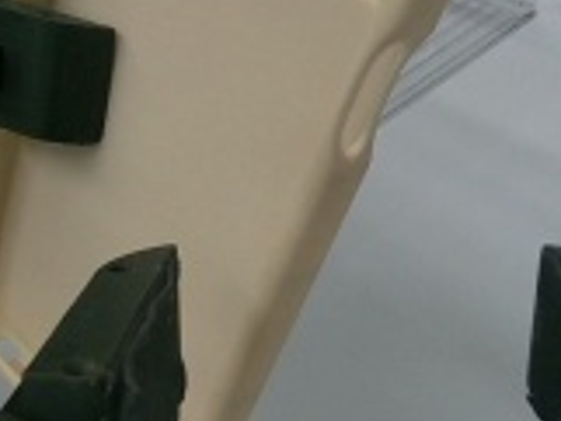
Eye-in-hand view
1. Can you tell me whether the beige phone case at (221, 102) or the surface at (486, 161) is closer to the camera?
The beige phone case at (221, 102)
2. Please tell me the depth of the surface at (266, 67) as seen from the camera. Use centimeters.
Around 11.9 centimeters
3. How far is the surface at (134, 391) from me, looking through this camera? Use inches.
Around 2.9 inches
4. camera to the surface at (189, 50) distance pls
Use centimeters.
Around 12.9 centimeters
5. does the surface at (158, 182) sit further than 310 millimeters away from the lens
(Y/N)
N
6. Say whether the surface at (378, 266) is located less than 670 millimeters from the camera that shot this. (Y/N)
Y
